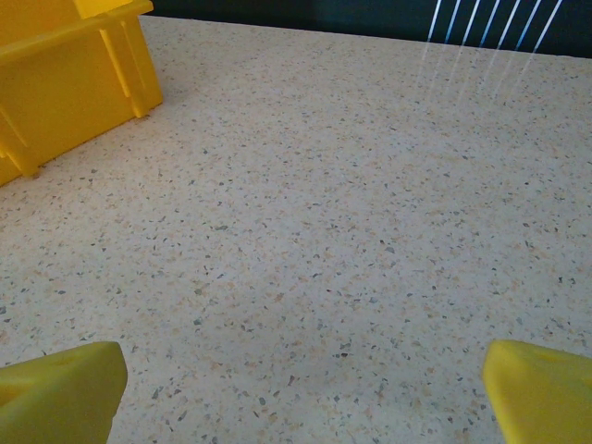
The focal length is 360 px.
What side-to-side motion aligns the claw with the yellow-orange bin near <65, 74> (centimeters)? A rough figure will do.
15 centimetres left or so.

Give the along-axis distance from the fingertip plane to the yellow-orange bin near <65, 74>. Use centimeters. A rough figure will do.
The yellow-orange bin near <65, 74>: 18 centimetres.

Is moving up or moving down in the wrist cam view what aims the gripper at the yellow-orange bin near <65, 74>?
Up in the wrist-cam view.

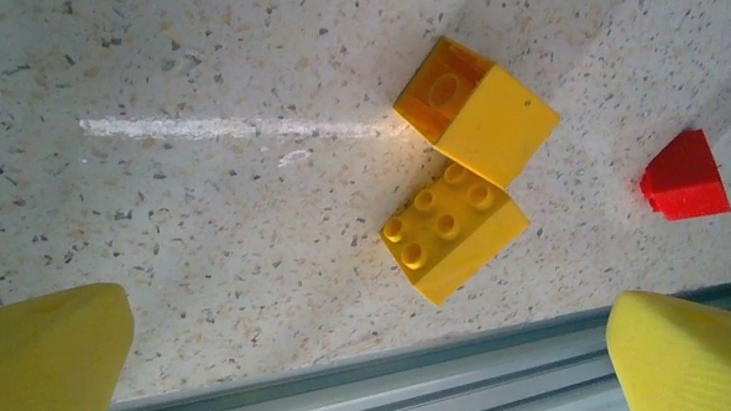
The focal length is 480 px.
What side-to-side motion aligns the claw with the metal rail near <460, 386> (centimeters)? A rough figure will do.
5 centimetres right or so.

Give the along-axis distance from the fingertip plane to the metal rail near <460, 386>. Use centimeters. A rough figure will do.
The metal rail near <460, 386>: 12 centimetres.

Is moving up or moving down in the wrist cam view what aims the gripper at the metal rail near <460, 386>?
Down in the wrist-cam view.

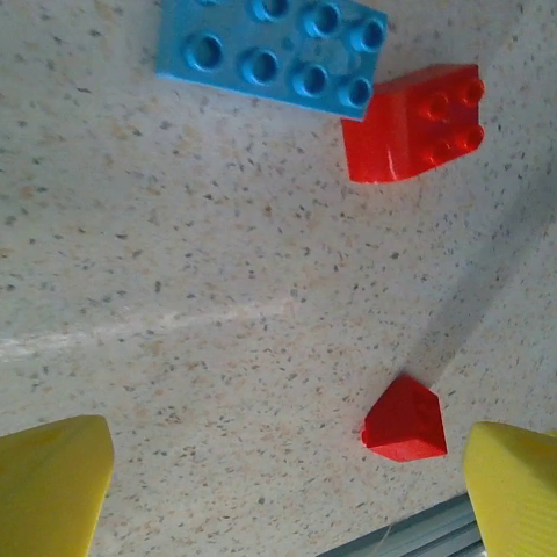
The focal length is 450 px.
Give the along-axis distance from the fingertip plane to the blue brick near <272, 52>. Use centimeters. A rough figure will do.
The blue brick near <272, 52>: 7 centimetres.

Is moving up or moving down in the wrist cam view what aims the gripper at the blue brick near <272, 52>?
Up in the wrist-cam view.

